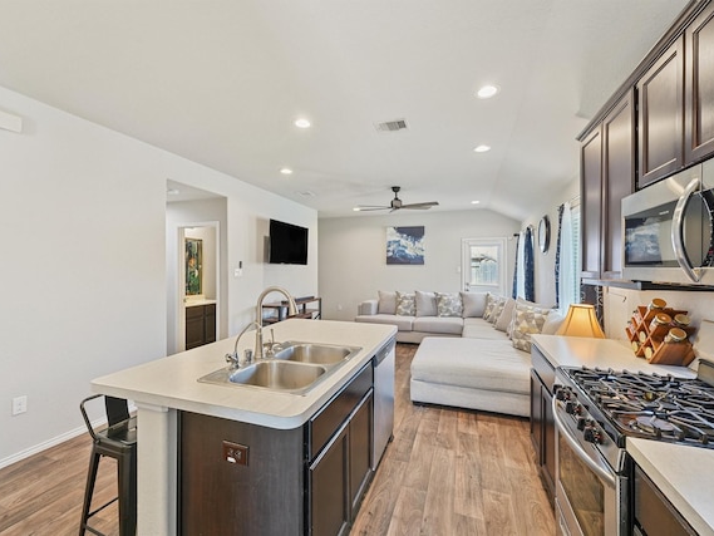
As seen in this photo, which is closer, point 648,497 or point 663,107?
point 648,497

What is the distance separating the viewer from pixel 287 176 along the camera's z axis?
174 inches

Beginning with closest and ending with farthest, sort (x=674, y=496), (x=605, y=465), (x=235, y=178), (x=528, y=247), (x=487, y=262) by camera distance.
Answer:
(x=674, y=496), (x=605, y=465), (x=235, y=178), (x=528, y=247), (x=487, y=262)

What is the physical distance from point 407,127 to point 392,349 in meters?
1.91

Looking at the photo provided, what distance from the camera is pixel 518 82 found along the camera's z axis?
2186 mm

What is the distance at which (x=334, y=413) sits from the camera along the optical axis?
1.44m

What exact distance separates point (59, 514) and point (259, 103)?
2841 mm

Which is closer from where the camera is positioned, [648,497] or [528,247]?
[648,497]

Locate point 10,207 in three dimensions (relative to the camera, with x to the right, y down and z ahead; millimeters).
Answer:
(-2419, -420, 2250)

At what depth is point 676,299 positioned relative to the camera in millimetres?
1849

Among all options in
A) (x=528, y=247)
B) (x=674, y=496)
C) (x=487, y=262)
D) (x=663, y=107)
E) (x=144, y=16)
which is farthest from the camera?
(x=487, y=262)

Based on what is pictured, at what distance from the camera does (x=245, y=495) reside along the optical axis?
3.95 ft

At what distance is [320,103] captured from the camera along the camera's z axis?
247 centimetres

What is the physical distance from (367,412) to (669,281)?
5.01 feet

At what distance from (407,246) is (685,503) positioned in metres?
6.92

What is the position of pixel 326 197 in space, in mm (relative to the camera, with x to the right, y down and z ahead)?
(-534, -1227, 5755)

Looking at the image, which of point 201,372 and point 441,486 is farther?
point 441,486

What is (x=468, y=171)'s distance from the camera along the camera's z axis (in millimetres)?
4303

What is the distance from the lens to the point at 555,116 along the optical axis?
98.6 inches

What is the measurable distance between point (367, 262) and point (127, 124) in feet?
18.4

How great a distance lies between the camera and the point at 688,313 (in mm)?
1741

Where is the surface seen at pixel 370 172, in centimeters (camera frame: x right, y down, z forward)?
(17, -124, 429)

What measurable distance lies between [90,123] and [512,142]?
3.78m
